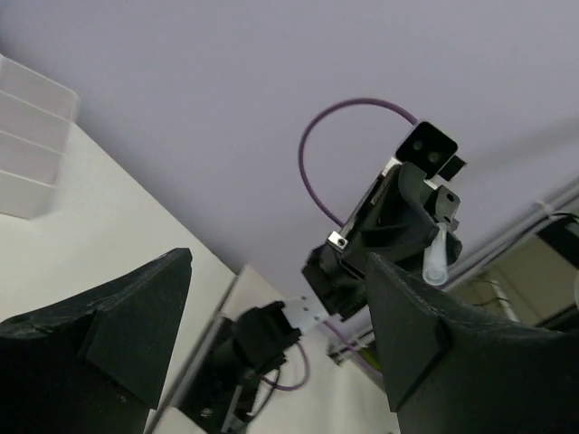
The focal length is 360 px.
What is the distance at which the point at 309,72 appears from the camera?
64.8 centimetres

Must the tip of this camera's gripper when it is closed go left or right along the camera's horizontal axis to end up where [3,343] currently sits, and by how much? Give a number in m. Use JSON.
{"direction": "left", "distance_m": 0.037}

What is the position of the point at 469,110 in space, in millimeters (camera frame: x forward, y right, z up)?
(619, 317, 192)

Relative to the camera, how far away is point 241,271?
810 mm

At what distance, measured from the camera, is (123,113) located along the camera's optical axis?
727 millimetres

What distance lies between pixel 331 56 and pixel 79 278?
0.542 meters

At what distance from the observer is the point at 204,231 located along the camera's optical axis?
0.790m

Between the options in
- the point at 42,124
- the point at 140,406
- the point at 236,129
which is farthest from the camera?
the point at 236,129

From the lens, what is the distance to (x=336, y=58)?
0.632 m

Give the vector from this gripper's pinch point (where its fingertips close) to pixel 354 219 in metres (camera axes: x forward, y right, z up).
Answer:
(0.135, 0.058, 0.017)

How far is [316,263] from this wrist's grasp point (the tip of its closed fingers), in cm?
26.5

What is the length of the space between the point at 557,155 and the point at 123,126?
83.1 centimetres

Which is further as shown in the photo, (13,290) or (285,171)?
(285,171)

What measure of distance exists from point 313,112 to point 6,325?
649 mm

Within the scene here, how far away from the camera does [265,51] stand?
64.8cm

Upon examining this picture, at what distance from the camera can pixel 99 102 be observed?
2.386 feet

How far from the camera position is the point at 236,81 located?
2.210 ft

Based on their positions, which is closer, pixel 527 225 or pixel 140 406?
pixel 140 406

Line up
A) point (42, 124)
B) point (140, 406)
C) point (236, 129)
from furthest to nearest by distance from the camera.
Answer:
point (236, 129) → point (42, 124) → point (140, 406)

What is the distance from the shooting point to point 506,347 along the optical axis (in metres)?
0.052

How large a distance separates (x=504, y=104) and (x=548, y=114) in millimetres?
74

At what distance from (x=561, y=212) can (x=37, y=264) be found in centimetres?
83.2

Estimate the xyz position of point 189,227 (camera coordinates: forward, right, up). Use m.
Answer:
(0.790, -0.222, -0.016)

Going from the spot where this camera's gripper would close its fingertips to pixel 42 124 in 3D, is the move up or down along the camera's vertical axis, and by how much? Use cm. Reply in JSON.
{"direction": "up", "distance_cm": 15.1}

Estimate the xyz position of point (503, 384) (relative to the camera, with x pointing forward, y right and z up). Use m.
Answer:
(0.055, 0.034, -0.026)

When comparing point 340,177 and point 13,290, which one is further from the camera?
point 340,177

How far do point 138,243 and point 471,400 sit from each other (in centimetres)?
62.6
